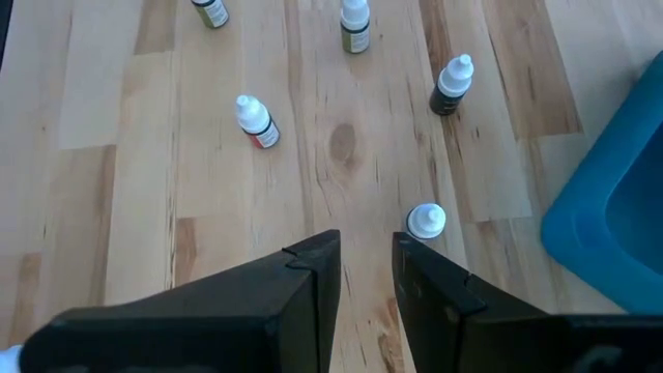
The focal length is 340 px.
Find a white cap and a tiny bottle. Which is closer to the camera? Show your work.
White cap: at (454, 82), depth ≈ 18.6 cm
Tiny bottle: at (357, 31), depth ≈ 21.3 cm
Depths: 18.6 < 21.3
Closer: white cap
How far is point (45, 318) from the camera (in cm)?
20.2
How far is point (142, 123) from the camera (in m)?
0.233
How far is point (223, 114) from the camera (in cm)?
23.0
